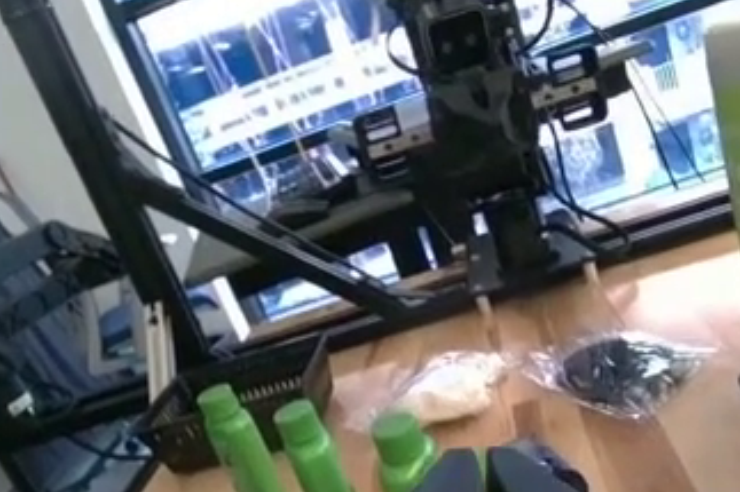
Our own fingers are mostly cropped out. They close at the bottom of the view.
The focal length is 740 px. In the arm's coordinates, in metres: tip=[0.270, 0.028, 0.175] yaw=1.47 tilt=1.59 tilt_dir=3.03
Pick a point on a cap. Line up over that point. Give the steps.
Cap: at (296, 417)
Spot straight below the gripper: below the picture
Offset right in the picture: about -0.109 m
Offset up in the picture: about 0.262 m
Picture right, in the arm's axes = (cos(yaw), sin(yaw)) = (cos(1.47), sin(1.47)) = (0.101, 0.995)
Picture up, in the arm's axes = (-sin(yaw), cos(yaw)) = (-0.995, 0.101)
Move = offset right * picture right + offset up * picture up = -0.109 * (0.101, 0.995) + 0.262 * (-0.995, 0.101) = (-0.272, -0.082) m
Goal = tip + move = (0.270, 0.028) + (-0.272, -0.082) = (-0.002, -0.054) m
Length of the move = sqrt((-0.272)^2 + (-0.082)^2) = 0.284 m
Lined up to begin with (within 0.02 m)? 0.284 >= 0.02, so no
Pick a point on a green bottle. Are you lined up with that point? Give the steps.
Green bottle: at (246, 456)
Spot straight below the gripper: below the picture
Offset right in the picture: about -0.170 m
Offset up in the picture: about 0.326 m
Picture right, in the arm's axes = (cos(yaw), sin(yaw)) = (cos(1.47), sin(1.47)) = (0.101, 0.995)
Picture up, in the arm's axes = (-sin(yaw), cos(yaw)) = (-0.995, 0.101)
Move = offset right * picture right + offset up * picture up = -0.170 * (0.101, 0.995) + 0.326 * (-0.995, 0.101) = (-0.342, -0.136) m
Goal = tip + move = (0.270, 0.028) + (-0.342, -0.136) = (-0.072, -0.108) m
Length of the move = sqrt((-0.342)^2 + (-0.136)^2) = 0.368 m
Lined up (within 0.02 m)? 0.368 >= 0.02, so no
